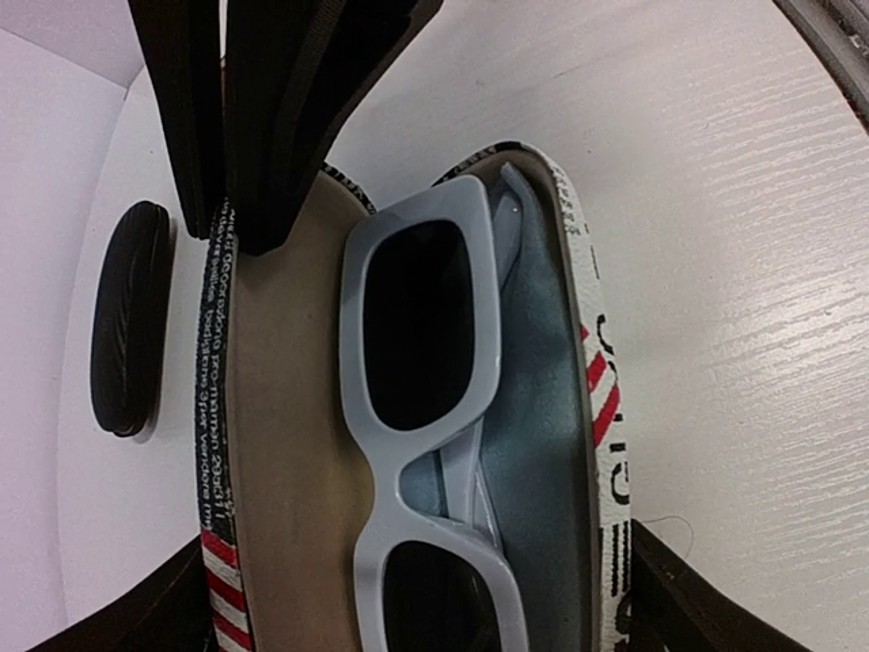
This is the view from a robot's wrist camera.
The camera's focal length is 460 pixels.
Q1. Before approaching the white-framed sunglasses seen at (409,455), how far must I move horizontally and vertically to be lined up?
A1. 3 millimeters to the left; 18 millimeters up.

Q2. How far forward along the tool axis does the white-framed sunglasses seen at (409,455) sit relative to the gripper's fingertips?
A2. 14 millimeters.

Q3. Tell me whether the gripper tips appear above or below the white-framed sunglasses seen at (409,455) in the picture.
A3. Below.

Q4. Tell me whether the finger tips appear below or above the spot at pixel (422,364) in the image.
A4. Below.

